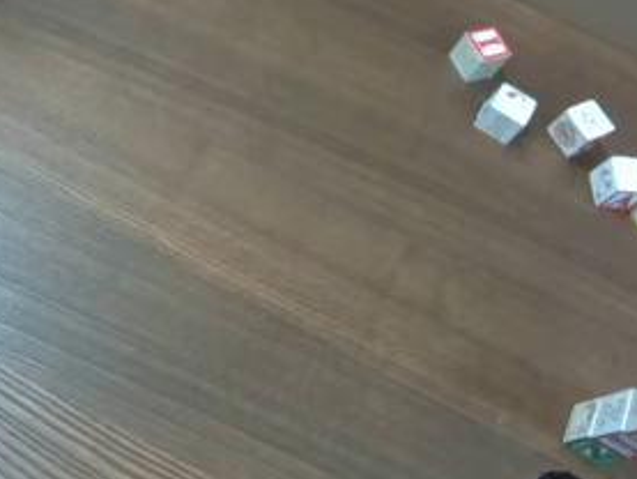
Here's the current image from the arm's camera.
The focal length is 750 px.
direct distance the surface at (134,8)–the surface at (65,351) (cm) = 29
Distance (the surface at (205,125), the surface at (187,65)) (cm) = 6
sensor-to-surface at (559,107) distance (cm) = 68
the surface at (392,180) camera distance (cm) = 59
